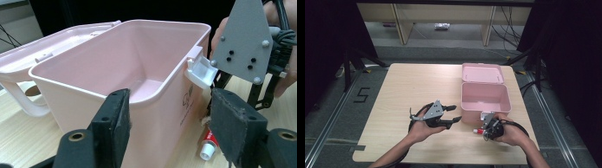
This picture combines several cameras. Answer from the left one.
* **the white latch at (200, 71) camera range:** 8.5 inches.
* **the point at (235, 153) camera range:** 2.9 inches.
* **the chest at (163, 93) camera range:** 6.4 inches.
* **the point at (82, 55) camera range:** 10.9 inches.
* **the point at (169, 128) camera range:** 8.1 inches.
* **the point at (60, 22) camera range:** 53.9 inches.
